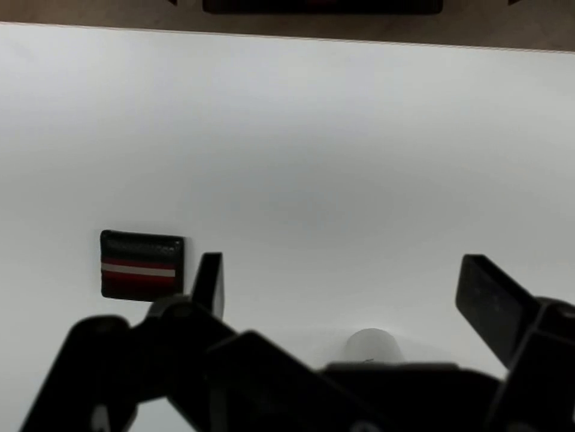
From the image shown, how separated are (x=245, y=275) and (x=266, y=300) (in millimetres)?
45

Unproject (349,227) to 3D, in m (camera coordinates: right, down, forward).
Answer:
(0.075, 0.014, 0.544)

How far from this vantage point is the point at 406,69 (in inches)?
19.40

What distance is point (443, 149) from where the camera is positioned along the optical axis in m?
0.515

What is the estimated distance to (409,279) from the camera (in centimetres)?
56.1

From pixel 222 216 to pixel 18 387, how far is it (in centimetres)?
41.2

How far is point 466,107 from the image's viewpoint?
0.502 meters

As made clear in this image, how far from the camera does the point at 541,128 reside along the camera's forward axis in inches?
19.92

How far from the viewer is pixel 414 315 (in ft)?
1.885

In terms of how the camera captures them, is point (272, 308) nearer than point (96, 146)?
No

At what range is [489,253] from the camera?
548mm

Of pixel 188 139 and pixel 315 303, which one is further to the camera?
pixel 315 303

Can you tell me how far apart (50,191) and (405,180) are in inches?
17.27

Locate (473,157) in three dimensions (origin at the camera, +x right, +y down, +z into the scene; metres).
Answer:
(0.212, -0.067, 0.517)

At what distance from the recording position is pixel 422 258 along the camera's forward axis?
0.553m

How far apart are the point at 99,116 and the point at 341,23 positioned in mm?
825

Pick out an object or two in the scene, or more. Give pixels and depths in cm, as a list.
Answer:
- mug (371,345): 54.2 cm

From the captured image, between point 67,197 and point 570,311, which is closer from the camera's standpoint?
point 570,311
